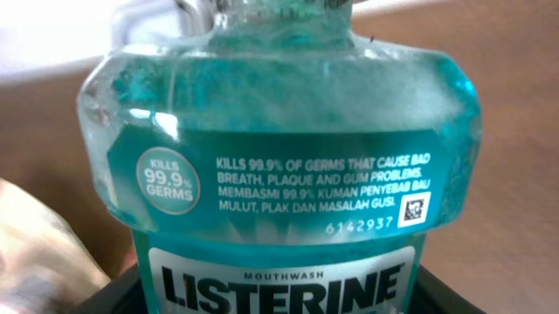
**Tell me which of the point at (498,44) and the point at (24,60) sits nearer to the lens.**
point at (498,44)

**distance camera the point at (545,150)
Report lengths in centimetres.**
20.4

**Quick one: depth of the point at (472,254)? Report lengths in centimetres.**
19.9

